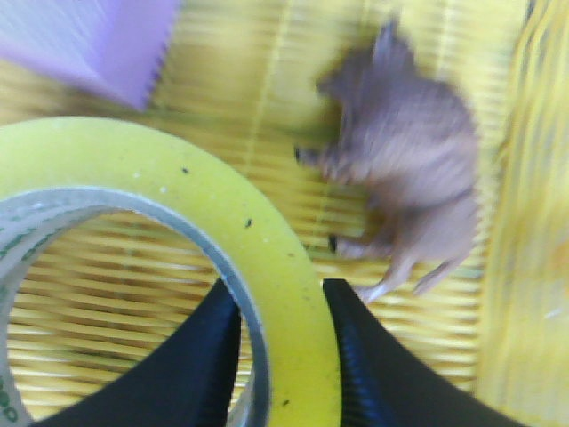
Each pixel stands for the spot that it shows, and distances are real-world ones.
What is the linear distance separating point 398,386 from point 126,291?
13.5 centimetres

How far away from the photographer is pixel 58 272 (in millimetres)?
174

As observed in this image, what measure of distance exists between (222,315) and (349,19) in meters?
0.14

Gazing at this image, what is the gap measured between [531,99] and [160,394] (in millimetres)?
175

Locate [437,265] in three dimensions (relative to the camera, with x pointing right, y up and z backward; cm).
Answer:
(6.0, -2.4, -16.7)

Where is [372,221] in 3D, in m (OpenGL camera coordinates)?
(0.037, -0.007, -0.178)

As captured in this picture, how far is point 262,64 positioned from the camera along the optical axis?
18.2 cm

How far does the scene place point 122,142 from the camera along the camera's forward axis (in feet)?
0.28

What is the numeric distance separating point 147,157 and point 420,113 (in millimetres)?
105

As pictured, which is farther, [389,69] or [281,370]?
[389,69]

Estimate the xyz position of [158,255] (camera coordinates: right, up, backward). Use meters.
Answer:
(-0.050, -0.021, -0.177)

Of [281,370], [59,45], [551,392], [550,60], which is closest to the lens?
[281,370]

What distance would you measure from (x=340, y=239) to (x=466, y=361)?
6.7 centimetres

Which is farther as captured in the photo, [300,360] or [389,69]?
[389,69]

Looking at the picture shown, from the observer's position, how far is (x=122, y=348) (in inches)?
6.85

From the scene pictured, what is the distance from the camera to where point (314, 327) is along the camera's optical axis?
85 mm

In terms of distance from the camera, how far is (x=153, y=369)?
0.07 metres

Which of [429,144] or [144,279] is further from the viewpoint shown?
[144,279]

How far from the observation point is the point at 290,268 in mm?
86

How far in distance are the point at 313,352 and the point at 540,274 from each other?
11.4 centimetres

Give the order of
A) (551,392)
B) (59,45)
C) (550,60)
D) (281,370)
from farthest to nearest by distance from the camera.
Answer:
(550,60)
(551,392)
(59,45)
(281,370)

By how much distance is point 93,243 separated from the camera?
6.93 inches

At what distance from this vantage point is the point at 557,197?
0.16 meters
